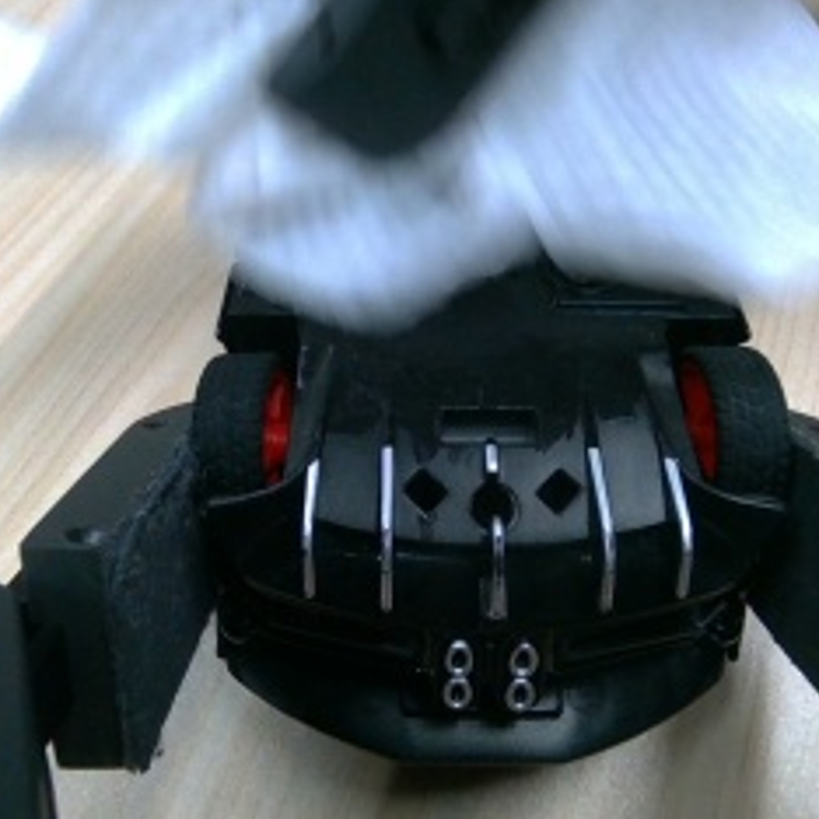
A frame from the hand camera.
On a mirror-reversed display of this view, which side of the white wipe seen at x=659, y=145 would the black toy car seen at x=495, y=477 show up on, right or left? right
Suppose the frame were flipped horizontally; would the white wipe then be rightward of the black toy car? no
